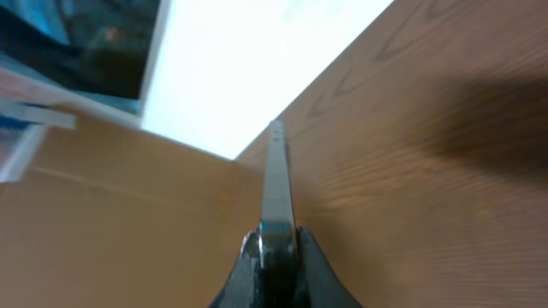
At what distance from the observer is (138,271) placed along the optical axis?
75.9 centimetres

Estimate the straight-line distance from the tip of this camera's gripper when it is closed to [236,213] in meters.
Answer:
0.729

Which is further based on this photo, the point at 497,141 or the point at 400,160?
the point at 400,160

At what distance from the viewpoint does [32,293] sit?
0.635 m

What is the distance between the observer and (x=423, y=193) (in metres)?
0.306

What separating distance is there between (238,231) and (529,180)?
2.056 ft

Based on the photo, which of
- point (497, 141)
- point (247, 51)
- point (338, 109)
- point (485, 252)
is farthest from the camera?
point (247, 51)

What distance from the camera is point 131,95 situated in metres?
0.839

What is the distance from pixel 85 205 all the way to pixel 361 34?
0.805 metres

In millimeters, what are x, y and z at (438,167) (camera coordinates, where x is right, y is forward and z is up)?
(183, 302, -16)

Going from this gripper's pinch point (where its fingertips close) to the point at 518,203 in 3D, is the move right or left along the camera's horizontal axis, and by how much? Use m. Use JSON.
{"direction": "right", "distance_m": 0.206}

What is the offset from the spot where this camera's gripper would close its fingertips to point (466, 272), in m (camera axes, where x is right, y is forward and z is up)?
(0.173, 0.148, -0.071)

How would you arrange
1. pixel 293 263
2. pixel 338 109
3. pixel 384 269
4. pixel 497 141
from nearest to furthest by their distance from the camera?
pixel 293 263, pixel 497 141, pixel 384 269, pixel 338 109

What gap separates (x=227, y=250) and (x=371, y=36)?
63.4cm

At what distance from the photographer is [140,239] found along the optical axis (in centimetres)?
78.9

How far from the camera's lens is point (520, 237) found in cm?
21.9

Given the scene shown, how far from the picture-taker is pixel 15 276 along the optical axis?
63.2 cm

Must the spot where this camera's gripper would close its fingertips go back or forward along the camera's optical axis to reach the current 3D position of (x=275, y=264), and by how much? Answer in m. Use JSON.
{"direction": "back", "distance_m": 0.024}

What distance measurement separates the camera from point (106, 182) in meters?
0.793

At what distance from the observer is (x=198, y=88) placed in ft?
2.449

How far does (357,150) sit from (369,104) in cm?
7.7

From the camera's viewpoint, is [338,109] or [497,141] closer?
[497,141]

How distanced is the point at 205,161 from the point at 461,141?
0.814 metres

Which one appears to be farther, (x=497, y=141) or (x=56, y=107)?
(x=56, y=107)

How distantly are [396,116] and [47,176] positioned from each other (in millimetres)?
844

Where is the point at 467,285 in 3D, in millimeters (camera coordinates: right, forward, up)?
(170, 239, -116)

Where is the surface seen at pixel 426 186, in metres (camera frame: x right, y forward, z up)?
(0.172, 0.306, -0.038)
